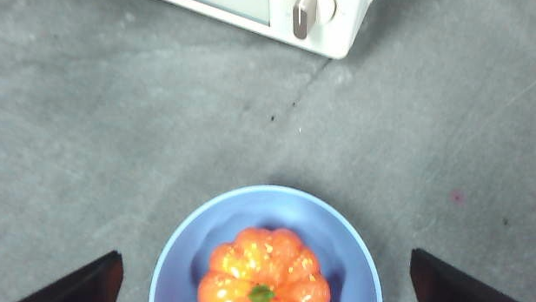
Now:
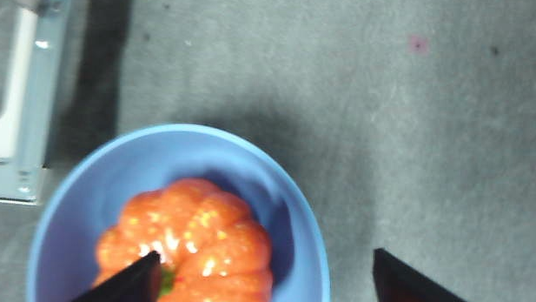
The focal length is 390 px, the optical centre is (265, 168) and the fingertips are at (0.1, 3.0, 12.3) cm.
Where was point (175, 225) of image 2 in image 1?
[283, 260]
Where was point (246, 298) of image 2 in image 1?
out of view
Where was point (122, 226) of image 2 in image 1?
[243, 246]
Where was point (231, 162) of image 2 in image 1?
[313, 227]
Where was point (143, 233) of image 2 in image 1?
[259, 257]
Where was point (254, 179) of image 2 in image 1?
[325, 246]
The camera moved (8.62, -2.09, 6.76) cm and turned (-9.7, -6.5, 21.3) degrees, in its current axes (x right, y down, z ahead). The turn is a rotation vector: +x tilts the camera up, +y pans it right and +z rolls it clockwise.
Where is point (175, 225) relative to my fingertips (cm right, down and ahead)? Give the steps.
Match in image 1: (283, 260)
Lens distortion: small
Without the rotation = (283, 260) rotated by (9.7, 6.5, -21.3) degrees = (346, 174)
Parallax in x = 346 - 175 = 171 px
Pixels from centre = 346 - 265 = 81 px
Depth = (focal length * move right - pixels from centre * move ahead) / parallax = (390 * 8.62 - 81 * 6.76) / 171 = (3361.8 - 547.56) / 171 = 2814.24 / 171 = 16.5 cm
Right of the camera = (x - centre x) * depth / focal length = (175 - 265) * 16.5 / 390 = -3.8 cm
Down from the camera = (y - centre y) * depth / focal length = (225 - 168) * 16.5 / 390 = 2.4 cm
From the fingertips = (right, down, depth) - fingertips = (-3.8, 2.4, 16.5) - (0.1, 3.0, 12.3) = (-3.9, -0.6, 4.2) cm
Between the fingers? no
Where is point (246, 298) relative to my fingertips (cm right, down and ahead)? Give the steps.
Match in image 1: out of view, so can't triangulate
Depth by eye ≈ 16.2 cm
Right of the camera = (x - centre x) * depth / focal length = (246 - 265) * 16.2 / 390 = -0.8 cm
Down from the camera = (y - centre y) * depth / focal length = (298 - 168) * 16.2 / 390 = 5.4 cm
From the fingertips = (right, down, depth) - fingertips = (-0.8, 5.4, 16.2) - (0.1, 3.0, 12.3) = (-0.9, 2.4, 3.9) cm
Between the fingers? no
